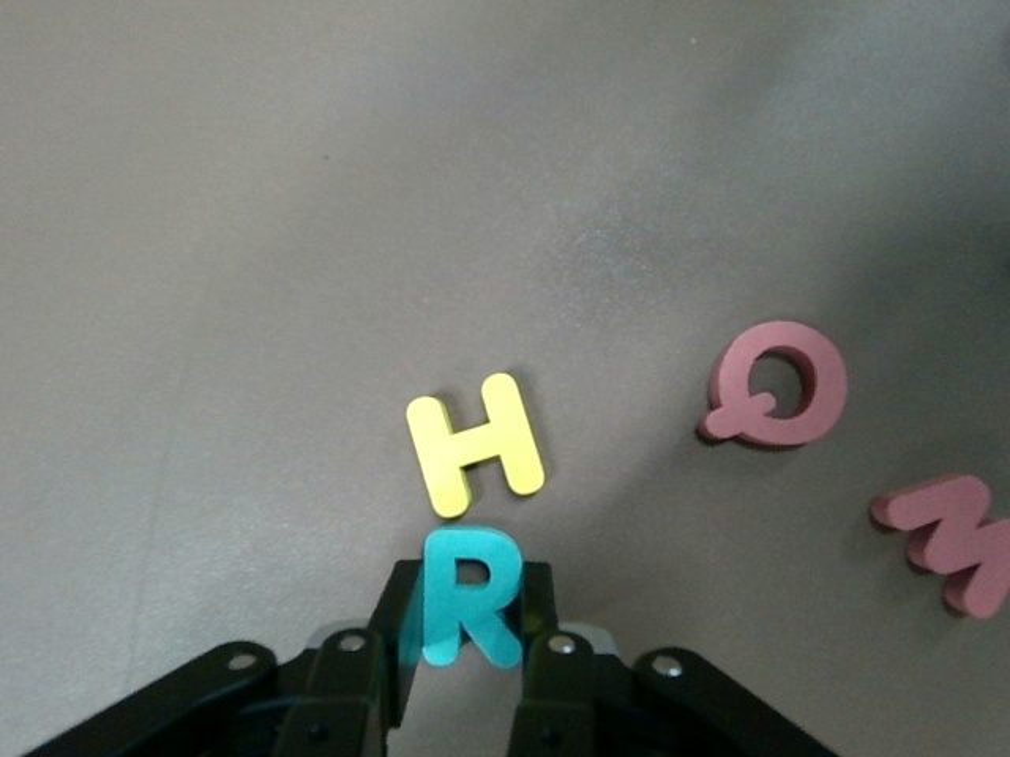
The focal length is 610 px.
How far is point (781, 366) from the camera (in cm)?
16.1
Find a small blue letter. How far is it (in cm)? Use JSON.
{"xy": [458, 606], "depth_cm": 15.0}
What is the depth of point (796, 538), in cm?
15.8
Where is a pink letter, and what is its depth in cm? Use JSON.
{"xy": [737, 413], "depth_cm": 15.3}
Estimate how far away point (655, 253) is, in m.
0.165
